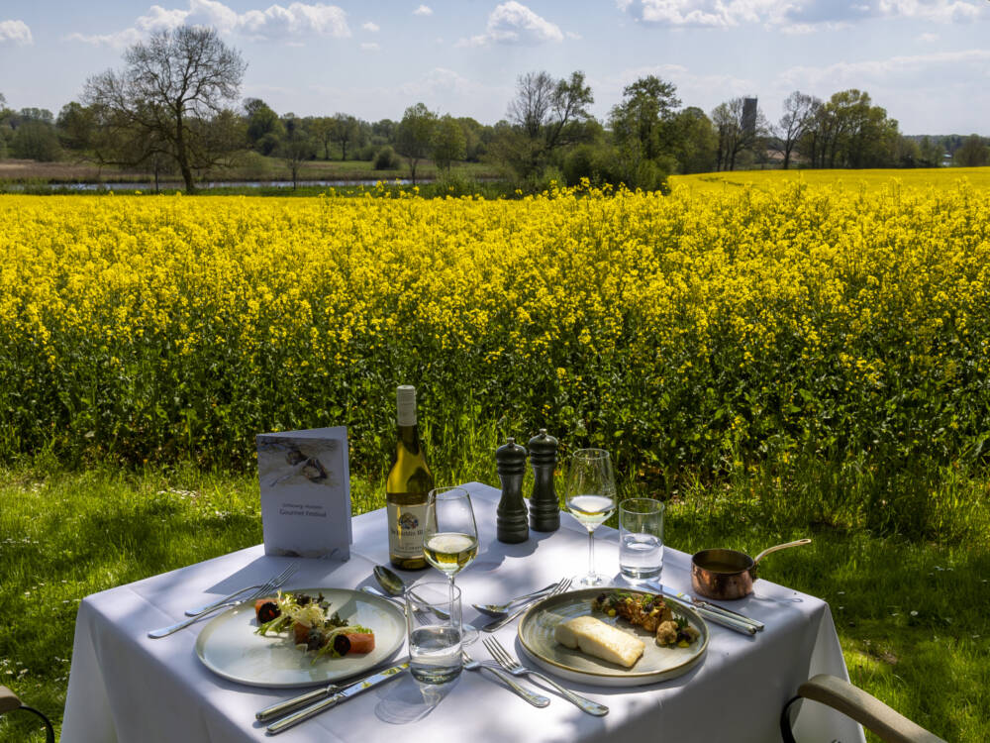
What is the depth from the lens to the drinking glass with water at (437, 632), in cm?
133.0
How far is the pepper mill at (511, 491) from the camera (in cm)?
193.1
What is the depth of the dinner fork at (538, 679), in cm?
134.2
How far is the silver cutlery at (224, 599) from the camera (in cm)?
162.5
